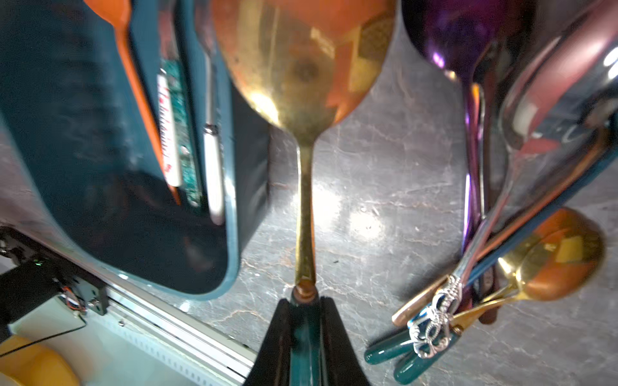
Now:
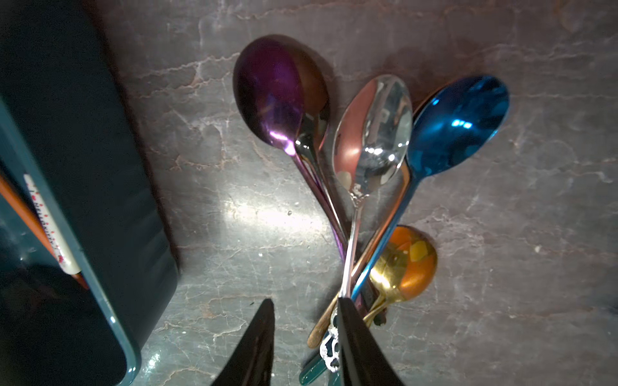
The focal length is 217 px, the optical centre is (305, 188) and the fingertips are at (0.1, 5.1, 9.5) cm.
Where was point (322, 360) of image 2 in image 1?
[408, 342]
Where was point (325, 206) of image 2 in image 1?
[473, 161]
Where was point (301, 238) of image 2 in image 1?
[418, 198]
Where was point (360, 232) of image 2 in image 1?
[504, 204]
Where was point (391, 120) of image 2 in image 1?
out of view
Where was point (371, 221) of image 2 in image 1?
[521, 194]
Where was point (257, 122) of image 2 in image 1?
[427, 37]
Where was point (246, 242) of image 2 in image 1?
[351, 191]
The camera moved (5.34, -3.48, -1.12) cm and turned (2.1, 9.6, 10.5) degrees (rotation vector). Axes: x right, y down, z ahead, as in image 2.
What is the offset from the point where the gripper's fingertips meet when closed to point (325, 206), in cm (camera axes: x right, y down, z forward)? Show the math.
Match in image 1: (473, 161)
Lens distortion: small
Corrected for the turn = (473, 161) rotated by (-2.1, -9.6, -10.5) degrees = (415, 148)
Shift in x = 415 - 325 = 90 px
Pixels from centre = 415 - 305 = 110 px
Depth = (focal length * move right - pixels from centre * move ahead) / shift = (217 * 5.34 - 110 * (-1.12)) / 90 = (1158.78 - (-123.2)) / 90 = 1281.98 / 90 = 14.2 cm
Right of the camera: about 1.4 cm
Down from the camera: about 1.0 cm
Offset = (right, down, depth) - fingertips = (1.4, 1.0, 14.2) - (0.1, 5.1, 9.5) = (1.3, -4.1, 4.7) cm
Between the fingers? no
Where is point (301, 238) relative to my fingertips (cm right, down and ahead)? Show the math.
Match in image 1: (418, 198)
Lens distortion: small
Corrected for the turn = (418, 198) rotated by (-2.1, -9.6, -10.5) degrees = (376, 189)
Shift in x = 376 - 301 = 75 px
Pixels from centre = 376 - 305 = 71 px
Depth = (focal length * move right - pixels from centre * move ahead) / shift = (217 * 5.34 - 71 * (-1.12)) / 75 = (1158.78 - (-79.52)) / 75 = 1238.3 / 75 = 16.5 cm
Right of the camera: about -0.3 cm
Down from the camera: about 3.5 cm
Offset = (right, down, depth) - fingertips = (-0.3, 3.5, 16.5) - (0.1, 5.1, 9.5) = (-0.4, -1.6, 7.0) cm
Between the fingers? no
